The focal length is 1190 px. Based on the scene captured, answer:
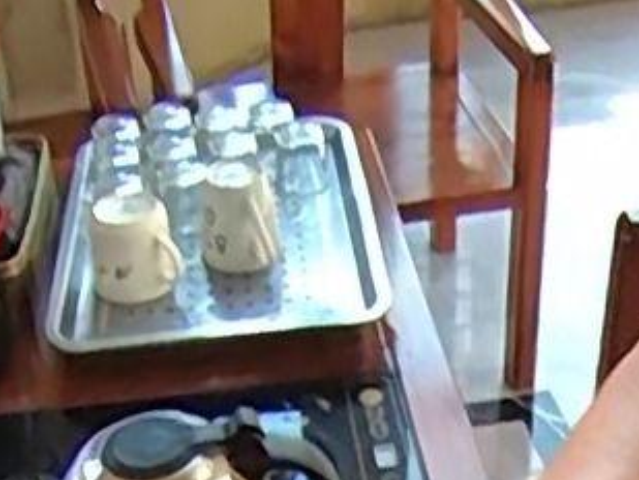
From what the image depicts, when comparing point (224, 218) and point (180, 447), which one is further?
point (224, 218)

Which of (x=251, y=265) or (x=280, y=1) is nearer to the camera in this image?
(x=251, y=265)

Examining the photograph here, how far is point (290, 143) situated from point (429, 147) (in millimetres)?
1068

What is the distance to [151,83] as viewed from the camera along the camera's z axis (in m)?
2.142

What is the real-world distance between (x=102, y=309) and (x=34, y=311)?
0.063 meters

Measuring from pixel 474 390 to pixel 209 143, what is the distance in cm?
98.2

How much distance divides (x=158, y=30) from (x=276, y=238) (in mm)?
1176

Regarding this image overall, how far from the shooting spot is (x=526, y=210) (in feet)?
6.392

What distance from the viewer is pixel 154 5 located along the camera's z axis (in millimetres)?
2199

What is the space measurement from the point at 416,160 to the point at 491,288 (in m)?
0.300

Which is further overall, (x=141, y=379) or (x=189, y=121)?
(x=189, y=121)

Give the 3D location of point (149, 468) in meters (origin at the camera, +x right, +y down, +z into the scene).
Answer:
(-0.095, 0.129, 0.670)

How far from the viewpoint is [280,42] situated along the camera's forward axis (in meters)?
2.166

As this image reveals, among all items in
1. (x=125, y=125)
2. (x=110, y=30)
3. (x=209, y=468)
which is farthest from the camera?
(x=110, y=30)

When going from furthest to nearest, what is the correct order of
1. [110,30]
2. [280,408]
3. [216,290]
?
[110,30]
[216,290]
[280,408]

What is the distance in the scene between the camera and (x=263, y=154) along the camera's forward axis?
1197 millimetres

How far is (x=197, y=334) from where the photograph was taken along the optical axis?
96.6cm

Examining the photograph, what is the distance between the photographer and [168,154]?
1147 mm

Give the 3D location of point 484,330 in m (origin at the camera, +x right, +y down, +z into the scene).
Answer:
(0.318, 0.173, 2.292)

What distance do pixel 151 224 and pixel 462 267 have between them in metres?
1.470

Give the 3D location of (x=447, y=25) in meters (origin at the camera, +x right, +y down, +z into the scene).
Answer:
(0.244, -0.407, 2.279)

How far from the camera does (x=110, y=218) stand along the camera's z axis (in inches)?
39.87

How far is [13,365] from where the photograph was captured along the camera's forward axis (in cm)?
101.5
